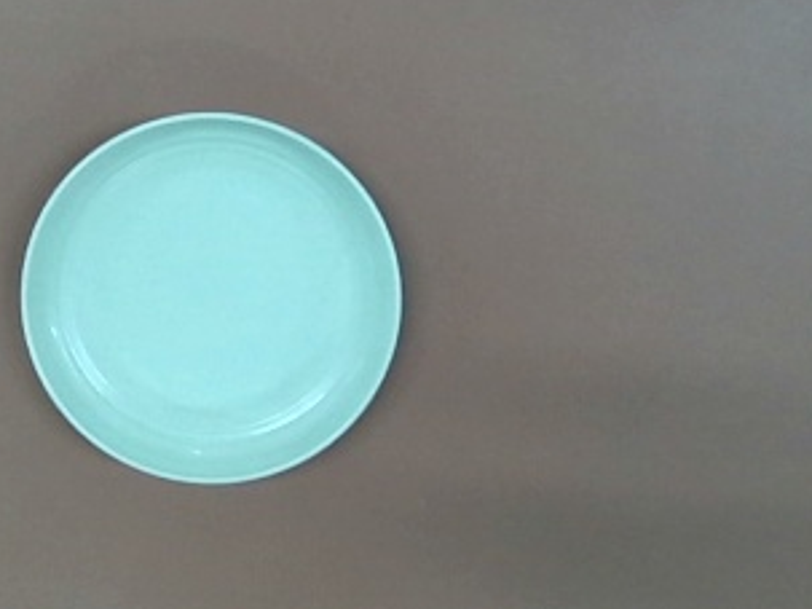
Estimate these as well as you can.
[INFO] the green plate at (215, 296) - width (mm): 201
